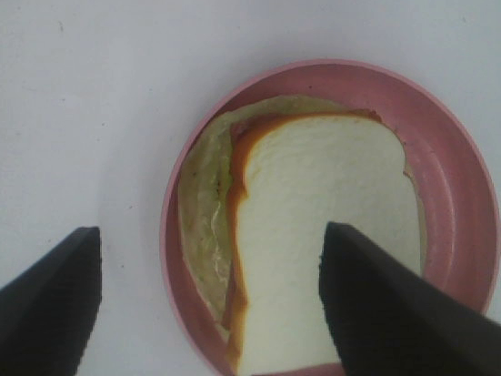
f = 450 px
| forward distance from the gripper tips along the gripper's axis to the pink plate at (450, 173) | 16.3 centimetres. |
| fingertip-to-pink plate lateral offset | 15.7 centimetres to the right. |
